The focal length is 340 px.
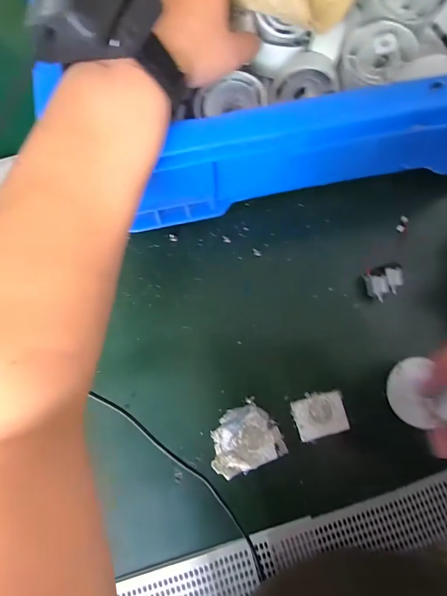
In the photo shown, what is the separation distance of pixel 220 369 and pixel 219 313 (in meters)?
0.053

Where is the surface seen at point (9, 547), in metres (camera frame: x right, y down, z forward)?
(-0.082, 0.096, 0.132)

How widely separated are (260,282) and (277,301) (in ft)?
0.081

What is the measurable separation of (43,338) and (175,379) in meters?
0.191

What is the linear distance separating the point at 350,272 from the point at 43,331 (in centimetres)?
28.1

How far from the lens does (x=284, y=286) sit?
13.24 inches

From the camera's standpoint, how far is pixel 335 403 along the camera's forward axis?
31.6 cm

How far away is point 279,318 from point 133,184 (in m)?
0.201

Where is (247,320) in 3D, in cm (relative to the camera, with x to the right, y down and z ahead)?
(2.3, 2.1, 33.0)

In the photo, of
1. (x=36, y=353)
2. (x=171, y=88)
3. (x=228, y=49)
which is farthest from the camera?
(x=228, y=49)

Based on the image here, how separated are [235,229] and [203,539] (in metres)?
0.282

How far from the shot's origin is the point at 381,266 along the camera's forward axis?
1.076 feet

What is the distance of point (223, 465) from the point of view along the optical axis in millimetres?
306

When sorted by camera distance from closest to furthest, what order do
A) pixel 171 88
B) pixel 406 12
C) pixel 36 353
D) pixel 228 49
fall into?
pixel 36 353 < pixel 171 88 < pixel 228 49 < pixel 406 12

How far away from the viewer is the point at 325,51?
0.276 m

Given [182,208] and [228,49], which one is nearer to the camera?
[228,49]

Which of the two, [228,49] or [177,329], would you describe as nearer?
[228,49]

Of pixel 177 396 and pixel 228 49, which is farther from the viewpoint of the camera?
pixel 177 396

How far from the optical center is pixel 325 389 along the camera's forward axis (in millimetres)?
321

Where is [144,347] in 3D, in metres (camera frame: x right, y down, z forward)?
(-0.075, 0.047, 0.325)

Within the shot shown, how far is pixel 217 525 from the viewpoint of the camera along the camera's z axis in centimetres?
30.2

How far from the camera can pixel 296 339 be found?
0.329 m

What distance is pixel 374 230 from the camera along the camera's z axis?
35.6 cm
